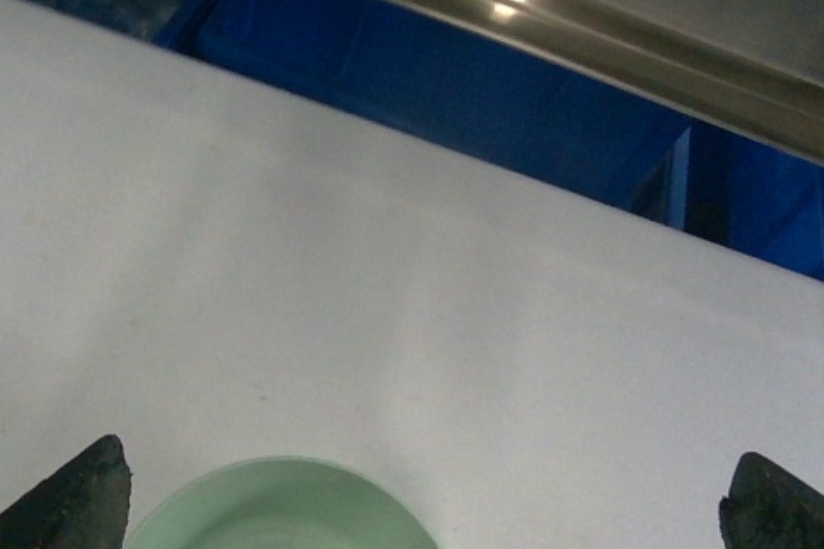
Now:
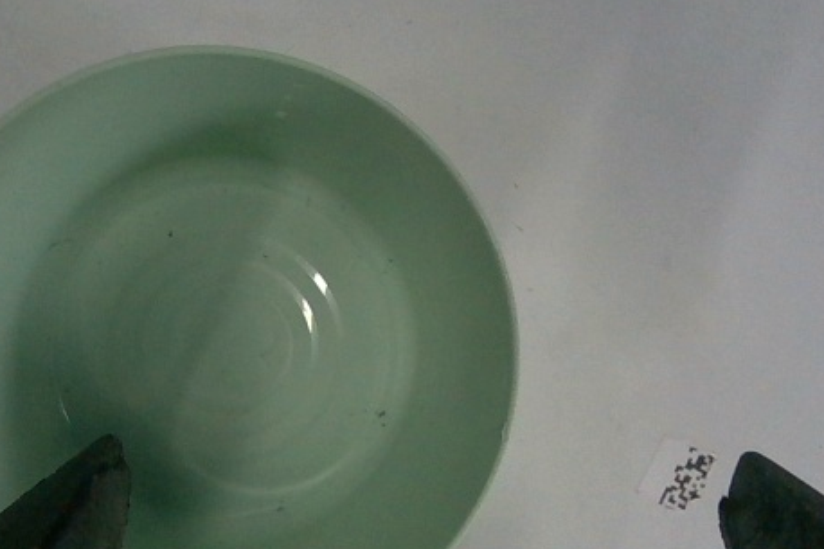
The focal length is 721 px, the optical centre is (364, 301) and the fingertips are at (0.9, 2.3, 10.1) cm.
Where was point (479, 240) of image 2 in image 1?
[430, 544]
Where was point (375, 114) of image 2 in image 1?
[353, 477]
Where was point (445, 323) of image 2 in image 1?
out of view
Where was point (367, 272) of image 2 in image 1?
out of view
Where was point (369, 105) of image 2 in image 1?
[349, 473]
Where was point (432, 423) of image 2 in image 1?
out of view
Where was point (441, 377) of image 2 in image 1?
out of view
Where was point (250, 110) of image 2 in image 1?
[272, 487]
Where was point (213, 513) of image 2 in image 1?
out of view
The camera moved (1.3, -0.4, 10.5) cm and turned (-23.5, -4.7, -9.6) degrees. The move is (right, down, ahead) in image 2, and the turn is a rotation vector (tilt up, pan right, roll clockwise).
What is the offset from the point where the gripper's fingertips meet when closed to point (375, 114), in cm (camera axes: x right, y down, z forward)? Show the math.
Same point in image 1: (353, 477)
Lens distortion: small
Without the rotation = (353, 477) rotated by (23.5, 4.7, 9.6) degrees = (409, 179)
Parallax in y = 179 − 114 = 65 px
Pixels from centre = 179 − 301 = -122 px
Depth = (focal length × move down − pixels from centre × move ahead) ÷ parallax = (721 × (-0.4) − (-122) × 10.5) ÷ 65 = (-288.4 − (-1281)) ÷ 65 = 992.6 ÷ 65 = 15.3 cm
Right of the camera = (x − centre x) × depth ÷ focal length = (375 − 364) × 15.3 ÷ 721 = 0.2 cm
Down from the camera = (y − centre y) × depth ÷ focal length = (114 − 301) × 15.3 ÷ 721 = -4.0 cm
Offset = (right, down, depth) − fingertips = (0.2, -4.0, 15.3) − (0.9, 2.3, 10.1) = (-0.7, -6.3, 5.2) cm
Would the fingertips close on that exact spot? no
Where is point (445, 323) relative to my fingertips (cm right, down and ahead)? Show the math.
Same point in image 1: out of view, so can't triangulate
Estimated depth ≈ 17.4 cm
Right of the camera = (x − centre x) × depth ÷ focal length = (445 − 364) × 17.4 ÷ 721 = 2.0 cm
Down from the camera = (y − centre y) × depth ÷ focal length = (323 − 301) × 17.4 ÷ 721 = 0.5 cm
Offset = (right, down, depth) − fingertips = (2.0, 0.5, 17.4) − (0.9, 2.3, 10.1) = (1.1, -1.8, 7.3) cm
Would the fingertips close on that exact spot? no
